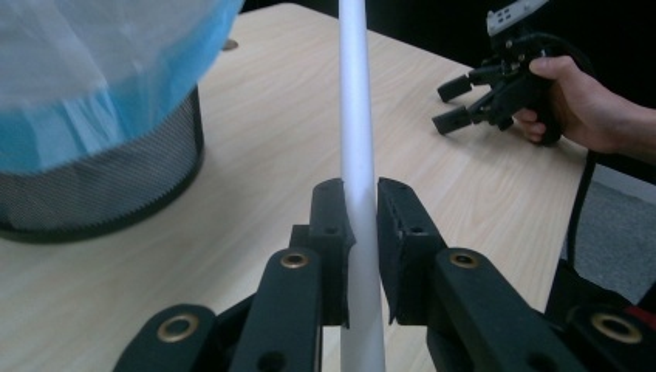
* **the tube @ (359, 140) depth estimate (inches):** 4.4
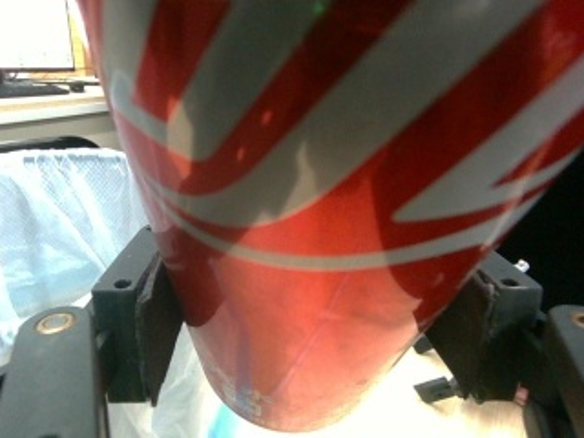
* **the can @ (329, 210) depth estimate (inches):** 1.8
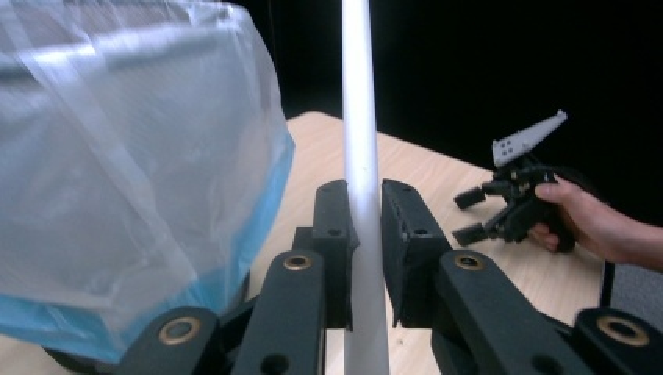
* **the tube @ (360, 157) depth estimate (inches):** 4.4
